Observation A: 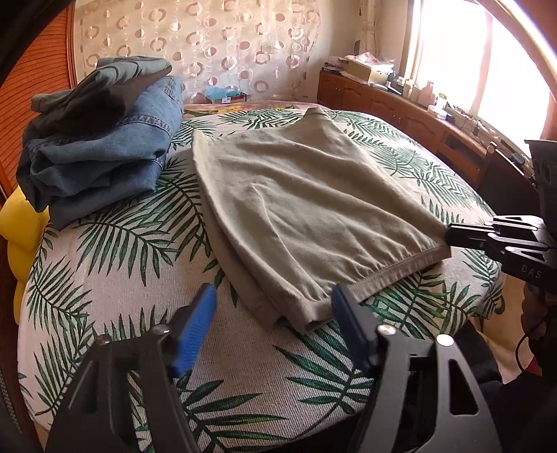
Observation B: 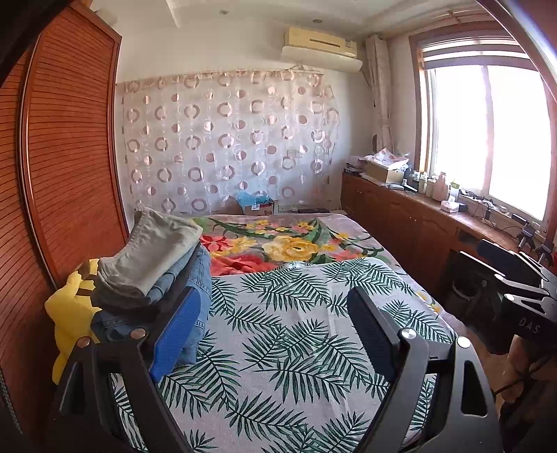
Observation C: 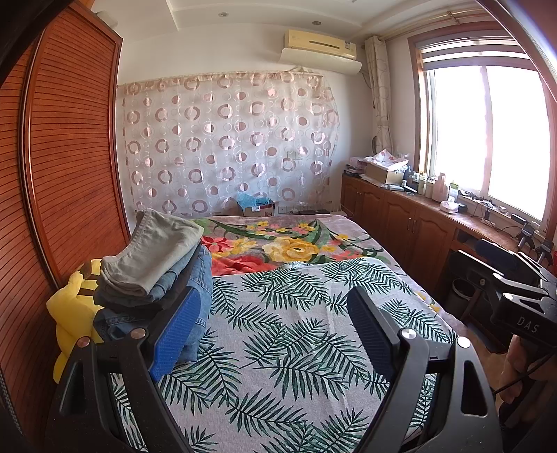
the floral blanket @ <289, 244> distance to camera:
1.25 m
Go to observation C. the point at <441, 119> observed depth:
1.26 m
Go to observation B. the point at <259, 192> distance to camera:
2.21 m
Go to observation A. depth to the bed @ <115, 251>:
0.15 m
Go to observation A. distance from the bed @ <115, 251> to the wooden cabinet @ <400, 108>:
1.71 m
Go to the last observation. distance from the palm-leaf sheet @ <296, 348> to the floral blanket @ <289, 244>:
0.93 m
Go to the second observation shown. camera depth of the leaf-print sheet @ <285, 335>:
0.36 m
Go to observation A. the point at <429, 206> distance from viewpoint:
0.21 m
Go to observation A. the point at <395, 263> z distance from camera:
0.14 m
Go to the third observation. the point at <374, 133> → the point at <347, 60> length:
0.89 m
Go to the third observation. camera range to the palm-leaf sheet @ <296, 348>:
0.33 m
